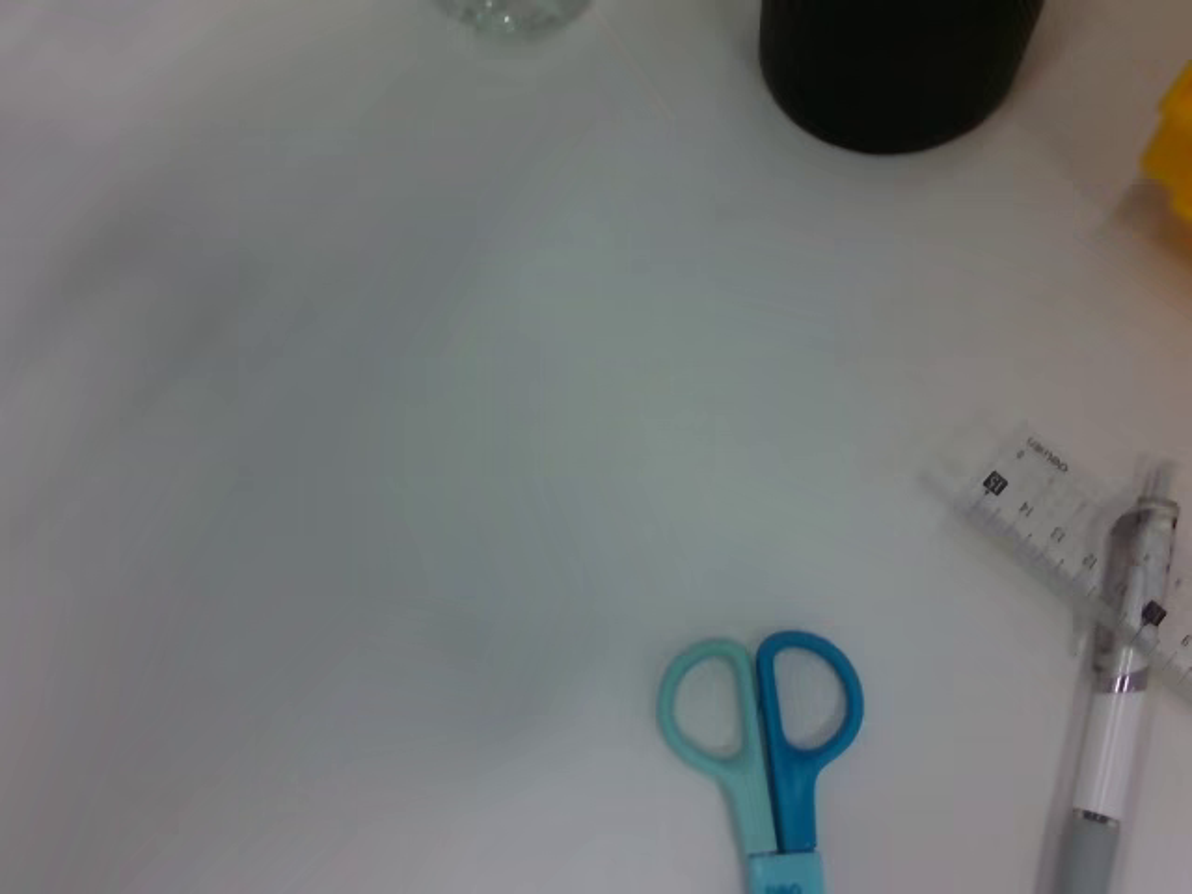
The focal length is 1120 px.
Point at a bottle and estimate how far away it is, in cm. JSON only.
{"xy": [880, 75], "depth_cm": 30.7}
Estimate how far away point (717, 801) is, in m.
0.29
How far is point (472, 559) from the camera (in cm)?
31.8
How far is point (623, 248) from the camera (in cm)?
34.2
